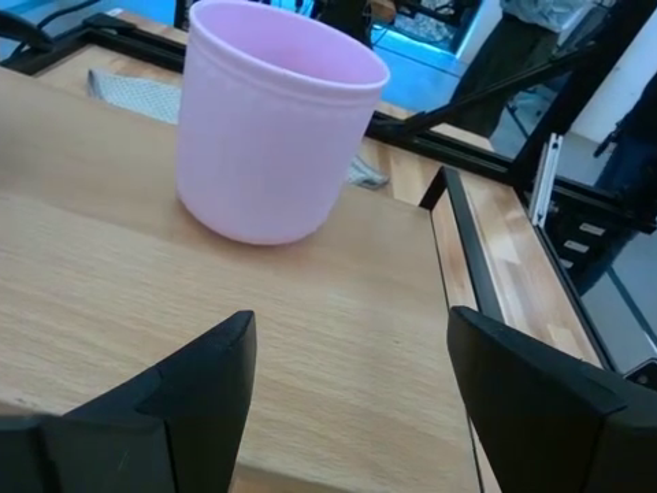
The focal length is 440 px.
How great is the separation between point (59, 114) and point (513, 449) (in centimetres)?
27.5

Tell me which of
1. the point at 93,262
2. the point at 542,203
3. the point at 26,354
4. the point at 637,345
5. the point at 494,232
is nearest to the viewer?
the point at 26,354

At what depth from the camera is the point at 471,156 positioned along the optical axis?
79.0 centimetres

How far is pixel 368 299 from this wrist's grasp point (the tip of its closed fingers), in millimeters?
111

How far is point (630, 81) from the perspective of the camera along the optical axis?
12.657 feet

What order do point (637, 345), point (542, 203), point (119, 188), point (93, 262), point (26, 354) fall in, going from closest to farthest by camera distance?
point (26, 354) → point (93, 262) → point (119, 188) → point (542, 203) → point (637, 345)

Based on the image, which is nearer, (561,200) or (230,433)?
(230,433)

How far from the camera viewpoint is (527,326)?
19.93 inches

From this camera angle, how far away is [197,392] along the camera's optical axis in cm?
6.6

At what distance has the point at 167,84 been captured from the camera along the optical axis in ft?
2.11

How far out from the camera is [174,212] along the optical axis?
8.61 inches

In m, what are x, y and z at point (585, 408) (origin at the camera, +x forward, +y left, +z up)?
(0.062, -0.035, -0.022)

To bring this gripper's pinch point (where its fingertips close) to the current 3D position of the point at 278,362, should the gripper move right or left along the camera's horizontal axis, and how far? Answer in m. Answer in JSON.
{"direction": "left", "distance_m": 0.025}

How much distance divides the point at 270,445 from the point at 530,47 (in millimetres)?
2493

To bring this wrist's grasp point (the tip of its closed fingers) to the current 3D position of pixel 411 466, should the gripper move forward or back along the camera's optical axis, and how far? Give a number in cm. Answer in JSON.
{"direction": "forward", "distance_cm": 5.1}

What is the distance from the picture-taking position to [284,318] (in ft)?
0.63

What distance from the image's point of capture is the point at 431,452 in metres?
0.17

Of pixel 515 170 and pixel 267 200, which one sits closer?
pixel 267 200

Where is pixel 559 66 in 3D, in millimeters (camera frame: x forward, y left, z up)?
(671, -341, 267)

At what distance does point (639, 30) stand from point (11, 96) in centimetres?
75.3

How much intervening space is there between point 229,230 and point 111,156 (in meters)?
0.09

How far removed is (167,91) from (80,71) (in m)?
0.12

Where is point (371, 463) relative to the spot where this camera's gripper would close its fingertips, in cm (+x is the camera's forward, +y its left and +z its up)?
(4.7, -1.0, -5.7)

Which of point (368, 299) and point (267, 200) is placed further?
point (368, 299)

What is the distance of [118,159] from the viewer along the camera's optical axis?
0.769ft

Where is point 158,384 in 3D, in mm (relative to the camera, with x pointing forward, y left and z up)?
(66, 26, -21)

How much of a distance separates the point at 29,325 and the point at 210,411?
11.5cm
